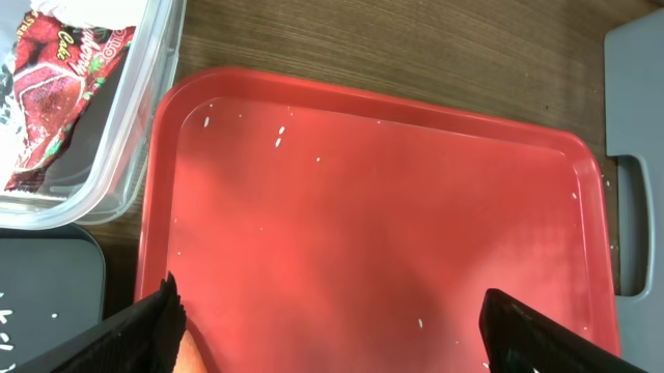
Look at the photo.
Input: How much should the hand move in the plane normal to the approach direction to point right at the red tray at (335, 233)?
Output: right: 0.3 centimeters, down: 6.4 centimeters
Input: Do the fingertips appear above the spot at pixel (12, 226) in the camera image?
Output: no
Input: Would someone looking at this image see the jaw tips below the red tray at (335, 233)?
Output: yes
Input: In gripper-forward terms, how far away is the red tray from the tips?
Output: approximately 13.3 centimeters
